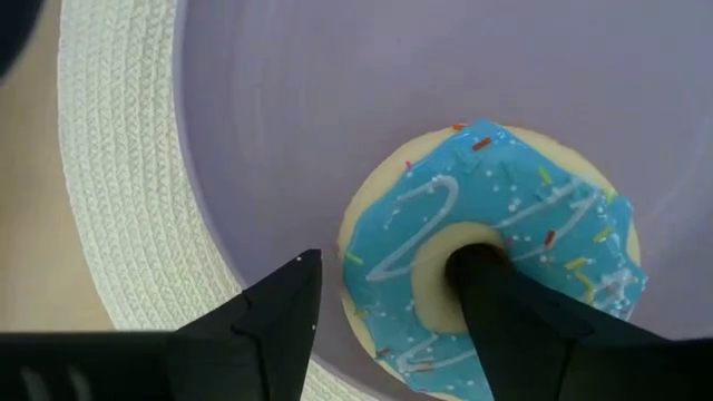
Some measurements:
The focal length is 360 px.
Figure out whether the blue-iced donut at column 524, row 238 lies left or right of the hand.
right
